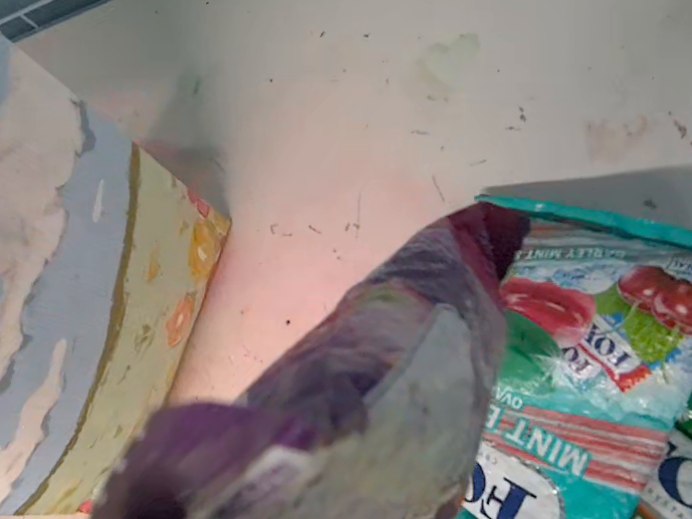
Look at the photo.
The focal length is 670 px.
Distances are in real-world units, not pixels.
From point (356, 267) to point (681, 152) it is 166 mm.
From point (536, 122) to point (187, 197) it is 203 mm.
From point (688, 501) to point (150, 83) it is 436 mm.
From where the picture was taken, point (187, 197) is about 430 mm away.
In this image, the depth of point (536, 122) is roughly 426 mm.
